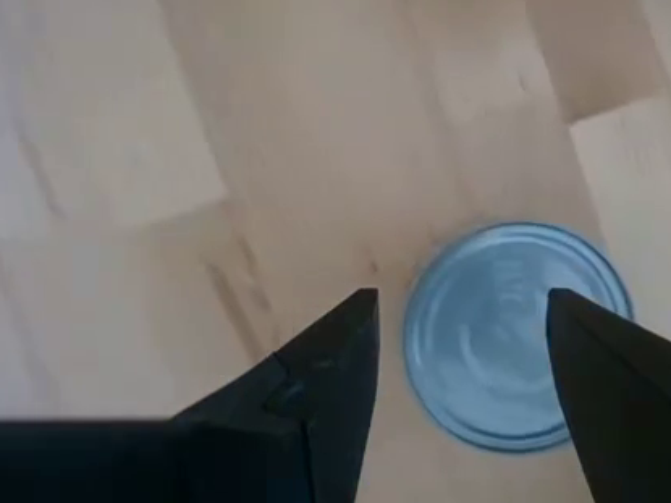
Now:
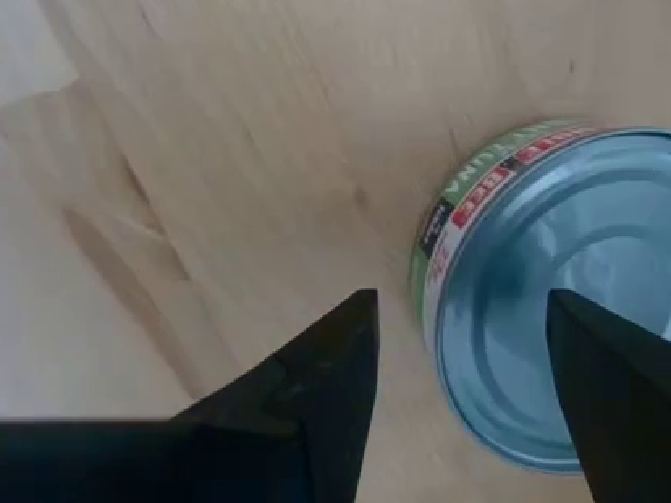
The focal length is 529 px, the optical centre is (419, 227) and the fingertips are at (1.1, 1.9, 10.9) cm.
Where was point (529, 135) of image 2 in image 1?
[474, 228]
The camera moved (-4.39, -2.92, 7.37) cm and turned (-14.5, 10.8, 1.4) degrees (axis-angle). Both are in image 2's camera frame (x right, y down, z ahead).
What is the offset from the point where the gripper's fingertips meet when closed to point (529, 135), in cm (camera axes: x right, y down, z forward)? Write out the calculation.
In image 1: (474, 228)
Lens distortion: small
Corrected for the turn = (474, 228) rotated by (14.5, -10.8, -1.4) degrees = (372, 91)
Parallax in x = 372 − 529 = -157 px
Pixels from centre = 372 − 419 = -47 px
Depth = (focal length × move right − pixels from centre × move ahead) / parallax = (529 × (-4.39) − (-47) × 7.37) / (-157) = (-2322.31 − (-346.39)) / (-157) = -1975.92 / (-157) = 12.6 cm
Right of the camera = (x − centre x) × depth / focal length = (529 − 419) × 12.6 / 529 = 2.6 cm
Down from the camera = (y − centre y) × depth / focal length = (135 − 227) × 12.6 / 529 = -2.2 cm
From the fingertips = (right, down, depth) − fingertips = (2.6, -2.2, 12.6) − (1.1, 1.9, 10.9) = (1.5, -4.1, 1.7) cm
Is that point where the fingertips would close? no
